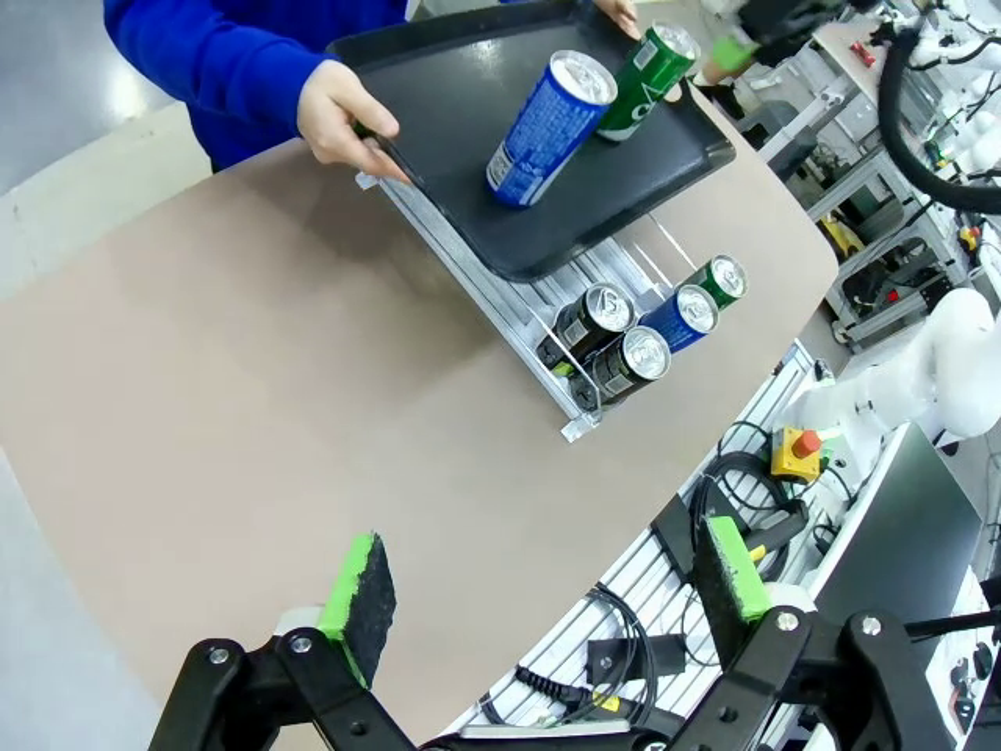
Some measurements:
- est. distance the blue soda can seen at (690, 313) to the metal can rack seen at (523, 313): 18.2 cm
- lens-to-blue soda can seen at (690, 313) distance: 51.9 cm
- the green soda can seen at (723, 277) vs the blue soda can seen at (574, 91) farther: the green soda can
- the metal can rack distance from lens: 61.1 cm
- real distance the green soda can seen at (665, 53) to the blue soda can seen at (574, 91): 15.7 cm
